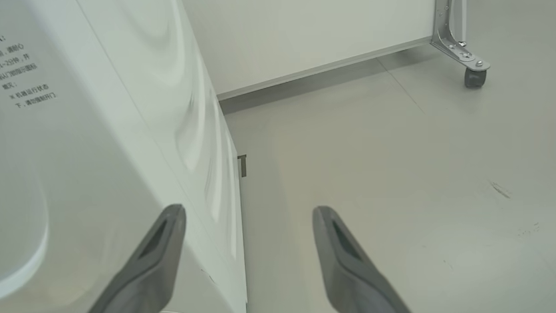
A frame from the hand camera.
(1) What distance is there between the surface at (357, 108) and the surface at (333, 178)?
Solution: roughly 234 millimetres
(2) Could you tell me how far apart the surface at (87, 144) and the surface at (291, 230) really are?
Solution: roughly 424 millimetres
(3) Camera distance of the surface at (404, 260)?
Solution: roughly 504 millimetres
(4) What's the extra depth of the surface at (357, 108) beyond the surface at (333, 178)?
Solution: roughly 158 millimetres
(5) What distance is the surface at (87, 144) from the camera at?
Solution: roughly 210 millimetres
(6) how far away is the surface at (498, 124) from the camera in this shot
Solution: roughly 690 millimetres
